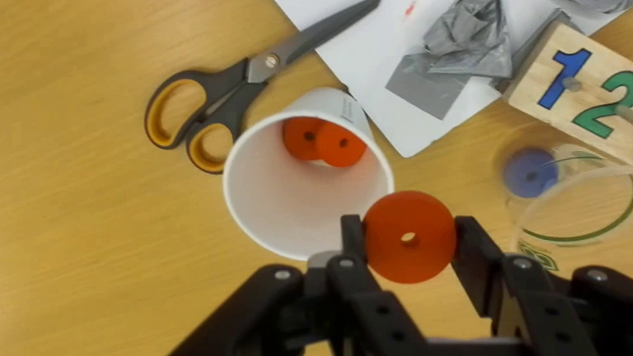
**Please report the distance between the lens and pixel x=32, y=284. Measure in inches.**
17.3in.

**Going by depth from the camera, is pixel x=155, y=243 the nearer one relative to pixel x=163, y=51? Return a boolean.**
False

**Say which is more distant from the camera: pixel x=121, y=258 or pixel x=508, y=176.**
Pixel x=121, y=258.

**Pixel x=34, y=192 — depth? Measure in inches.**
15.3in.

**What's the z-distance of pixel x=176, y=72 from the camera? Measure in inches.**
12.6in.

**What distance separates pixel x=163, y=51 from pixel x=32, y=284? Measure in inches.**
11.5in.

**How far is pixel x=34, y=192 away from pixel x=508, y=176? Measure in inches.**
15.7in.

